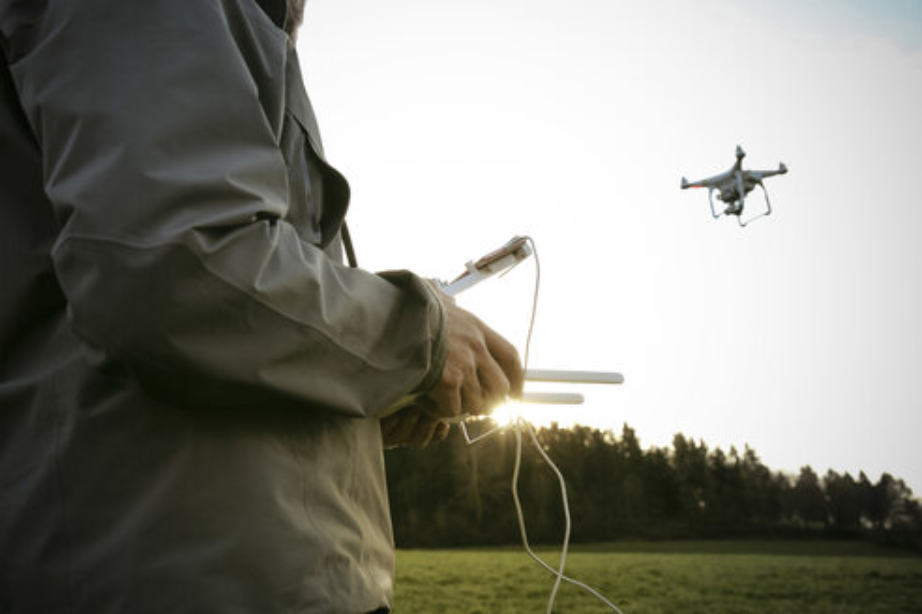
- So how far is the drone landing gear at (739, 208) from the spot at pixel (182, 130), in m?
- 2.270 metres
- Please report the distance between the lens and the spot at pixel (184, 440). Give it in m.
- 0.139 metres
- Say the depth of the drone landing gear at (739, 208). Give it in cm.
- 222.7 centimetres
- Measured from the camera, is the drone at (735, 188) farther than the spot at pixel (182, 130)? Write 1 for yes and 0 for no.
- 1
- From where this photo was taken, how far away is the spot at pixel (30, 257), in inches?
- 5.8 inches
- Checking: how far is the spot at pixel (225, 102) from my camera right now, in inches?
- 5.6 inches
